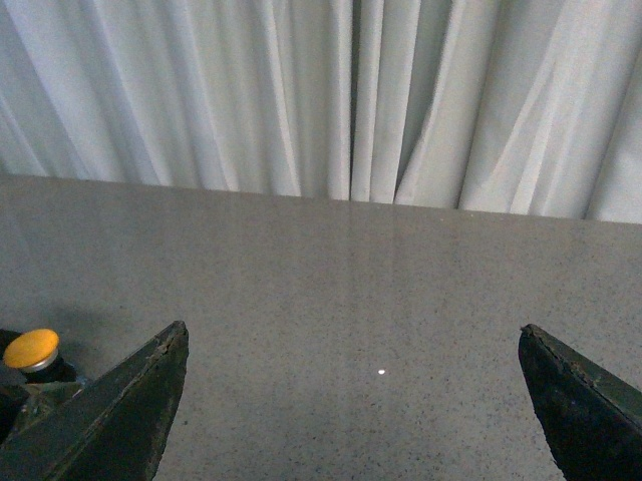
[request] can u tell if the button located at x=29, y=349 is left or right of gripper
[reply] In the photo, the button located at x=29, y=349 is found to the left of the gripper.
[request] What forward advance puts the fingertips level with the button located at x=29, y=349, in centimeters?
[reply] To be level with the button located at x=29, y=349, the gripper must still advance 15 cm.
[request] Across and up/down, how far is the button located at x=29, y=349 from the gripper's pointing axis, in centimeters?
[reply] To center the button located at x=29, y=349 on the tool axis, the gripper moves 24 cm to the left and 16 cm down.
